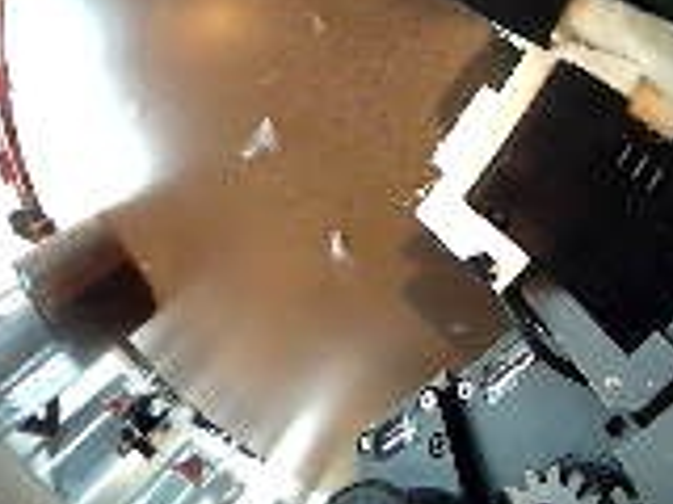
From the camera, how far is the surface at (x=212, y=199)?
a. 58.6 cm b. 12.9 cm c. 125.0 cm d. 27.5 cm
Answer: b
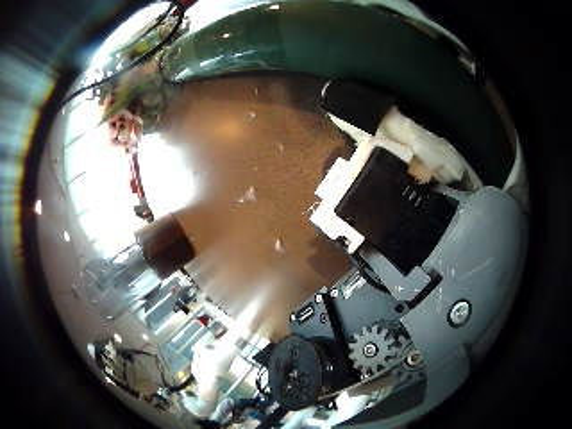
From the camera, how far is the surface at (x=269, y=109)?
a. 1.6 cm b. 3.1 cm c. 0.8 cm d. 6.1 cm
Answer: d
